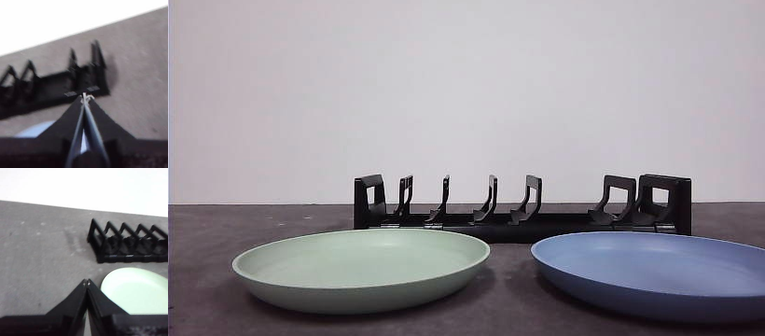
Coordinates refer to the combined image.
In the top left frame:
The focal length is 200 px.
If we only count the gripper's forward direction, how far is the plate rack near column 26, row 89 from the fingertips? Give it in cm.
30cm forward.
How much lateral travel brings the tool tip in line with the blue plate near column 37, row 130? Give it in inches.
Best guess: 4in to the left.
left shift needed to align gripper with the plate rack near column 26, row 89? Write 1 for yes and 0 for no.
1
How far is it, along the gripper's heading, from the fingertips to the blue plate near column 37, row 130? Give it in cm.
Approximately 19cm.
